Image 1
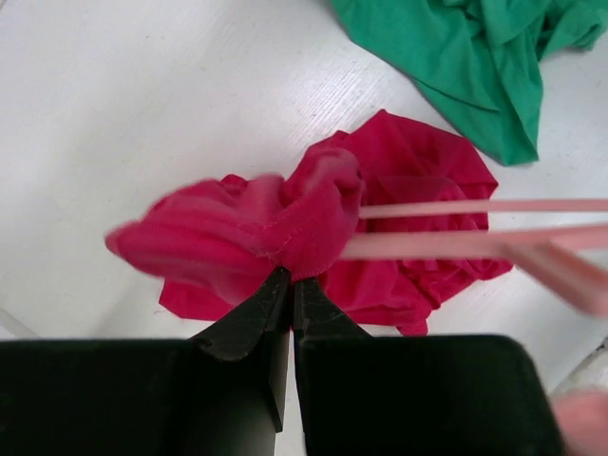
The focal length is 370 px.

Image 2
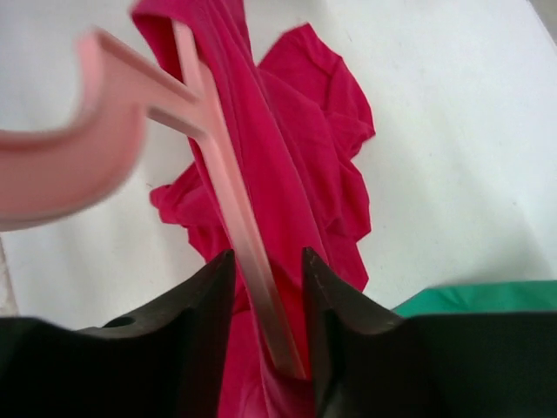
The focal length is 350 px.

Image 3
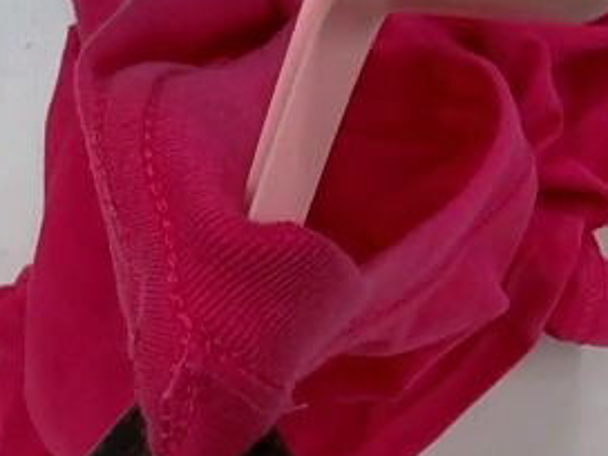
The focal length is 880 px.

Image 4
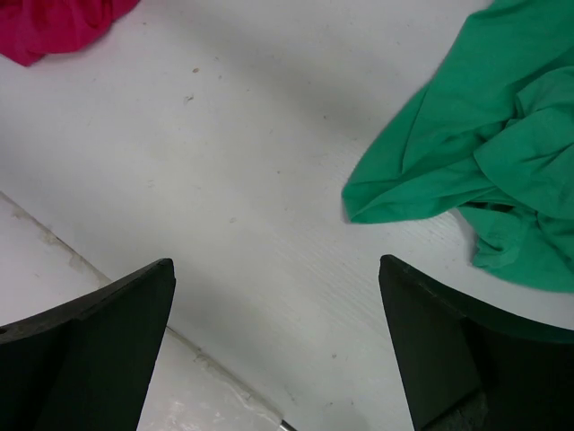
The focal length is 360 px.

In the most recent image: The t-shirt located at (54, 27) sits 0.328 metres from the camera.
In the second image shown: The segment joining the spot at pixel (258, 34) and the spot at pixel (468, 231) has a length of 0.333 metres.
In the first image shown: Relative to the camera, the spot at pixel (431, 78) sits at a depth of 0.348 metres.
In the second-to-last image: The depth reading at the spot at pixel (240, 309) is 0.111 metres.
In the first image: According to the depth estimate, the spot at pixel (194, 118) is 0.379 metres from the camera.
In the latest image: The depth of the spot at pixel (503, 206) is 0.286 metres.
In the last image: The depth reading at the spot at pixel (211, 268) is 0.323 metres.
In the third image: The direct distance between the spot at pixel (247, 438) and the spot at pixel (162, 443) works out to 0.011 metres.
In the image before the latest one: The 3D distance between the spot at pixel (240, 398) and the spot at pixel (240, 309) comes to 0.012 metres.
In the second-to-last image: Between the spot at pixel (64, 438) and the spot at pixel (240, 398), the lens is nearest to the spot at pixel (240, 398).
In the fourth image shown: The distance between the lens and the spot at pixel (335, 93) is 0.315 metres.
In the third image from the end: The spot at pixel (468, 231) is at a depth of 0.384 metres.
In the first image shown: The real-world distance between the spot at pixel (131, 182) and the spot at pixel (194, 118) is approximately 0.097 metres.
